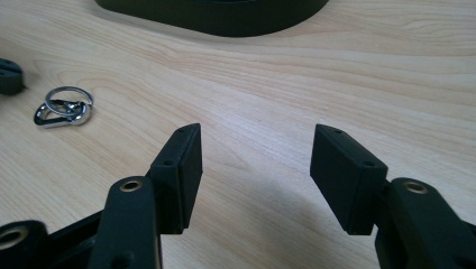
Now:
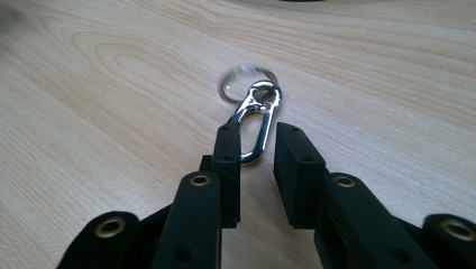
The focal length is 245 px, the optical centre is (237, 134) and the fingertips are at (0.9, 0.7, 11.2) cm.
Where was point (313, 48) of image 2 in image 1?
[250, 73]
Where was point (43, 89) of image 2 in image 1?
[30, 117]
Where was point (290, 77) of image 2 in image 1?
[229, 96]
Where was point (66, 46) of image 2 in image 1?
[53, 82]
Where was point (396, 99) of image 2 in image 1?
[312, 108]
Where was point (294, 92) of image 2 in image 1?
[231, 108]
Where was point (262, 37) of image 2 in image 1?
[210, 67]
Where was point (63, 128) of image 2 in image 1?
[43, 148]
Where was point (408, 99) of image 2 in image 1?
[321, 108]
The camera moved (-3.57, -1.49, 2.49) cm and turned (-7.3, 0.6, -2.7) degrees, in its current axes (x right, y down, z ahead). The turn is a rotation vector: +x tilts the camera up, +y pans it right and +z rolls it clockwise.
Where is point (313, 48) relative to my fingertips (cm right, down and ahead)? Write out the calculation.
Same point in image 1: (250, 73)
Lens distortion: small
Corrected for the turn = (250, 73) rotated by (7.3, -0.6, 2.7) degrees = (252, 39)
Disparity in x = 252 - 313 = -61 px
Pixels from centre = 252 - 237 = 15 px
Depth = (focal length * move right - pixels from centre * move ahead) / disparity = (245 * (-3.57) - 15 * 2.49) / (-61) = (-874.65 - 37.35) / (-61) = -912 / (-61) = 15.0 cm
Right of the camera = (x - centre x) * depth / focal length = (313 - 237) * 15.0 / 245 = 4.7 cm
Down from the camera = (y - centre y) * depth / focal length = (48 - 134) * 15.0 / 245 = -5.3 cm
Offset = (right, down, depth) - fingertips = (4.7, -5.3, 15.0) - (0.9, 0.7, 11.2) = (3.8, -6.0, 3.8) cm
Between the fingers? no
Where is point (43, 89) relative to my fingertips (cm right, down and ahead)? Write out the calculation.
Same point in image 1: (30, 117)
Lens distortion: small
Corrected for the turn = (30, 117) rotated by (7.3, -0.6, 2.7) degrees = (23, 75)
Disparity in x = 23 - 43 = -20 px
Pixels from centre = 23 - 237 = -214 px
Depth = (focal length * move right - pixels from centre * move ahead) / disparity = (245 * (-3.57) - (-214) * 2.49) / (-20) = (-874.65 - (-532.86)) / (-20) = -341.79 / (-20) = 17.1 cm
Right of the camera ≈ -13.7 cm
Down from the camera ≈ -3.2 cm
Offset = (right, down, depth) - fingertips = (-13.7, -3.2, 17.1) - (0.9, 0.7, 11.2) = (-14.6, -3.9, 5.9) cm
Between the fingers? no
